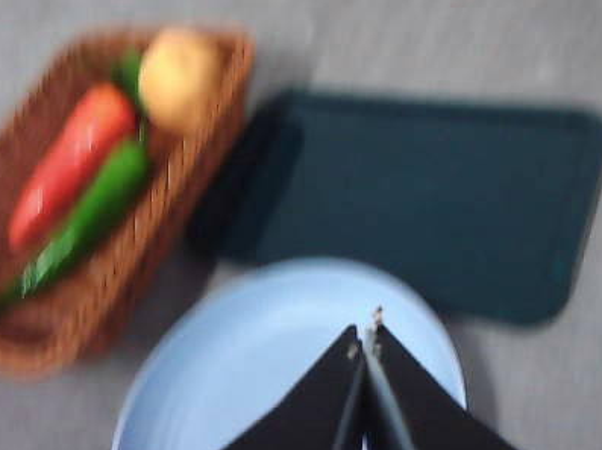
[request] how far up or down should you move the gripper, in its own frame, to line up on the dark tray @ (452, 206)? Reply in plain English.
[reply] It's 0.081 m down.
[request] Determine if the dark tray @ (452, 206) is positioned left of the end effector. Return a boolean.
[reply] False
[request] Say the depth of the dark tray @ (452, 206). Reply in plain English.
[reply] Estimated at 0.432 m.
